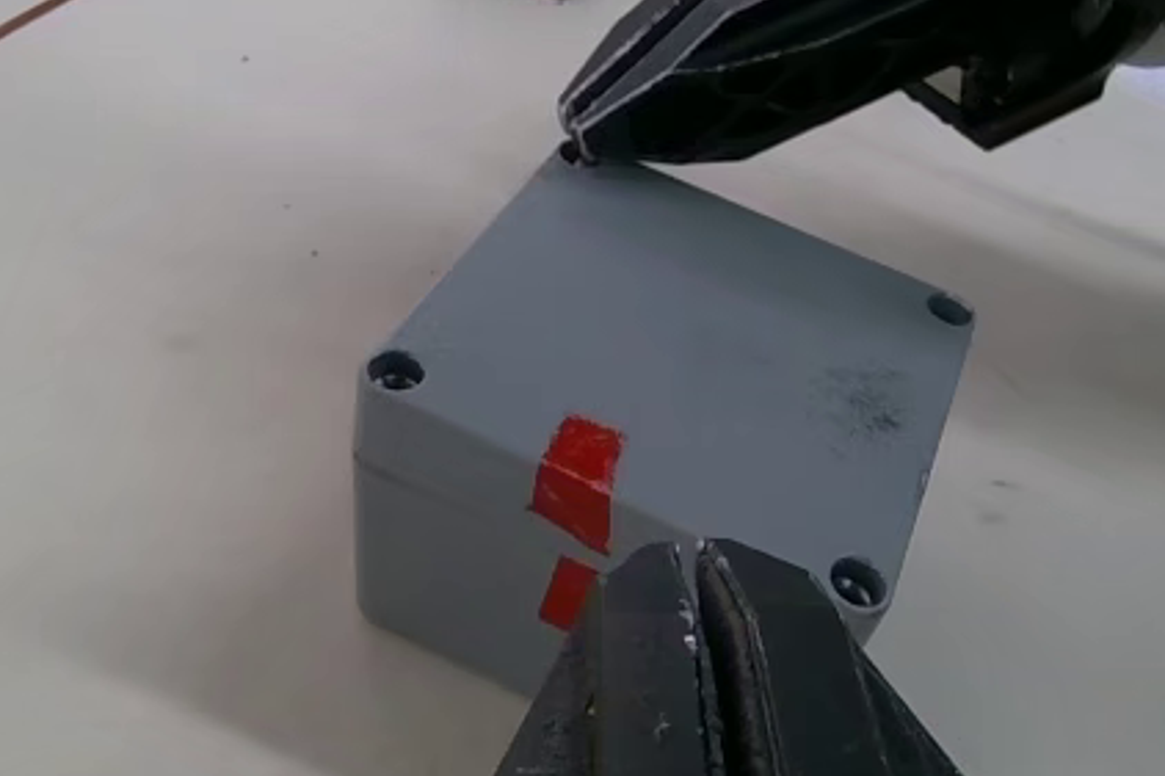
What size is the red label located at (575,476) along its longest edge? about 1.5 cm
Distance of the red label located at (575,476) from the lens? about 13.9 cm
